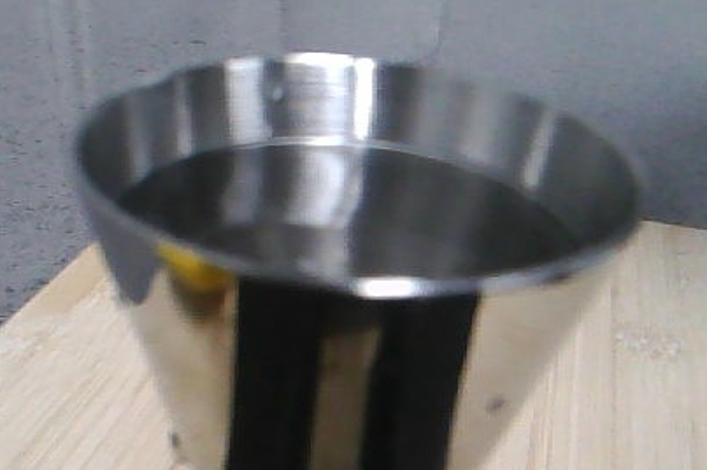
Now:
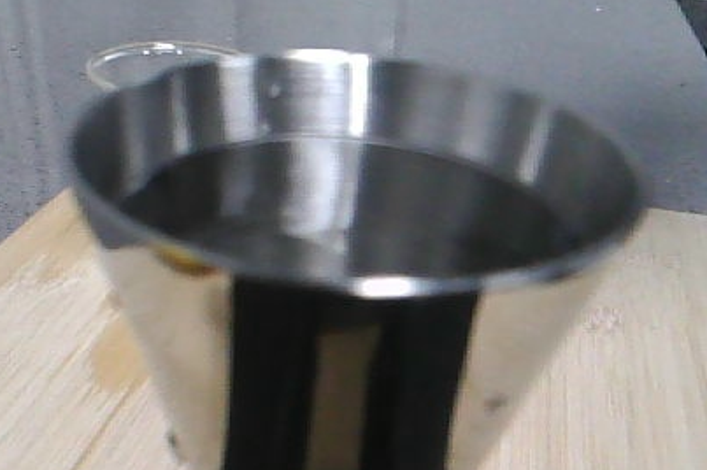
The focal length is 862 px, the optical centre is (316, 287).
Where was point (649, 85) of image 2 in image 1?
[705, 92]
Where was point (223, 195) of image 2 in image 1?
moved
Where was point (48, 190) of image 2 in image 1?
hidden
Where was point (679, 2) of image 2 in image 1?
out of view
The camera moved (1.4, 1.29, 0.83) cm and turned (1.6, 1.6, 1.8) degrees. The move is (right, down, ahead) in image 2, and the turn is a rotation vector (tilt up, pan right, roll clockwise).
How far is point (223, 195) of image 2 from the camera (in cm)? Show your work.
Same point in image 1: it moved, so can't triangulate
Depth by eye ≈ 9.1 cm
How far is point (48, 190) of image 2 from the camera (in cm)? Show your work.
Same point in image 1: hidden, so can't triangulate
Depth by eye ≈ 36.4 cm
